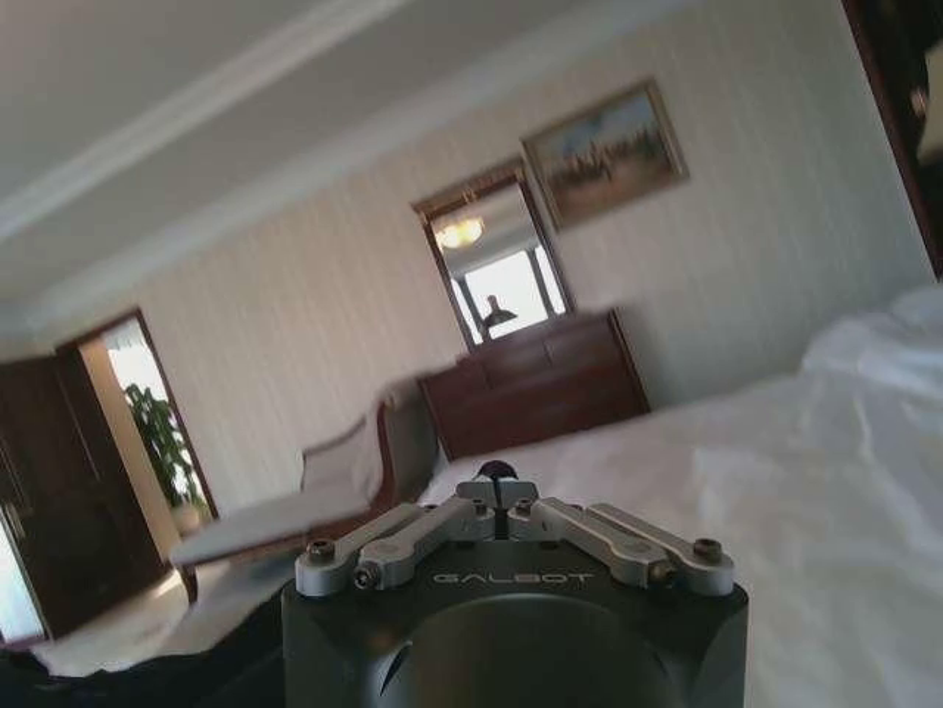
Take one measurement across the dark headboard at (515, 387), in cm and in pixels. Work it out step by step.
Real span ~ 111.2 cm
Endpoints: (431, 409), (629, 358)
Span in the image = sqrt((629 - 431)**2 + (409 - 358)**2) = 204 px
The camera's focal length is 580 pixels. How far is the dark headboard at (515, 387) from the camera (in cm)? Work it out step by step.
Distance = focal length * real span / span in the image = 580 * 111.2 / 204 = 316.2 cm
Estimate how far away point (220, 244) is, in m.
4.012
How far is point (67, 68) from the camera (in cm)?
233.2
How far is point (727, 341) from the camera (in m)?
3.228
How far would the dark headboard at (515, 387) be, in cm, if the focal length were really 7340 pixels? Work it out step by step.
Distance = focal length * real span / span in the image = 7340 * 111.2 / 204 = 4001.0 cm
